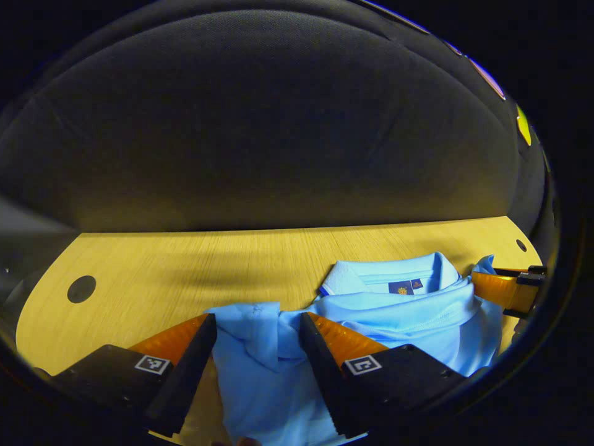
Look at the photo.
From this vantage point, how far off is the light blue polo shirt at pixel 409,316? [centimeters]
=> 13.3
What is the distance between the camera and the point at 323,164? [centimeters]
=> 17.3
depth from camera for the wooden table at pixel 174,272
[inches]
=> 6.7
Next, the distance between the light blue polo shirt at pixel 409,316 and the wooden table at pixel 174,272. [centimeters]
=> 23.2
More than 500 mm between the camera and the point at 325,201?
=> No
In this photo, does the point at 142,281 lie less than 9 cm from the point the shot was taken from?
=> No
